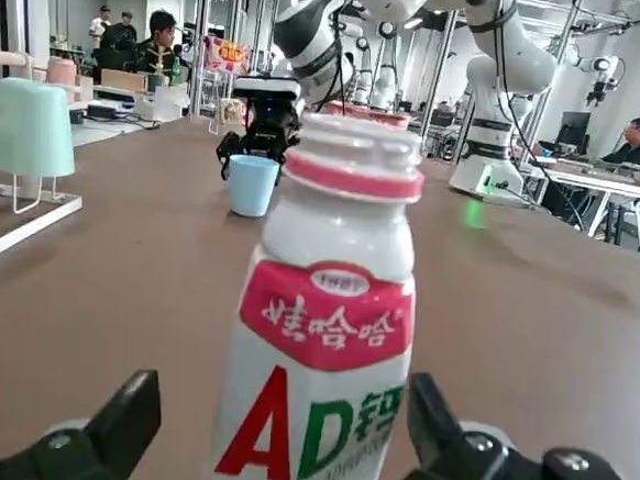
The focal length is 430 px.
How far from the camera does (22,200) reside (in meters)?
0.522

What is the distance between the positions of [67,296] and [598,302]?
64.8 centimetres

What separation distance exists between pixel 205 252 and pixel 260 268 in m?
0.396

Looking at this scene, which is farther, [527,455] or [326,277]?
[527,455]

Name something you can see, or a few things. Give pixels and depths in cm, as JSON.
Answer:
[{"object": "bottle", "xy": [330, 342], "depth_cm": 11.6}]

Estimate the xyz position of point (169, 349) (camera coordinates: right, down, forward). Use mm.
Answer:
(-114, 83, 319)

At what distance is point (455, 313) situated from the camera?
0.477 metres

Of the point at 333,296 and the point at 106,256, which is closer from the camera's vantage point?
the point at 333,296

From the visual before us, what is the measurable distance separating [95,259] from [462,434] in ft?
1.384

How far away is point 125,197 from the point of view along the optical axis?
2.067 ft

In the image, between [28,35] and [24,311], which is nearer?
[24,311]

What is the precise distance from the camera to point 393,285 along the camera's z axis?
4.67 inches

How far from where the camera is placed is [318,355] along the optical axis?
11.6 cm

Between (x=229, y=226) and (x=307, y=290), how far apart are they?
0.499 meters

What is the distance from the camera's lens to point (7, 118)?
379 millimetres

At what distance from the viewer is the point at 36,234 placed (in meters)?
0.457

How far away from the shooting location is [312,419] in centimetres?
12.2

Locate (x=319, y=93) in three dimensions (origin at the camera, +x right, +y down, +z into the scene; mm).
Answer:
(-1, -251, 732)
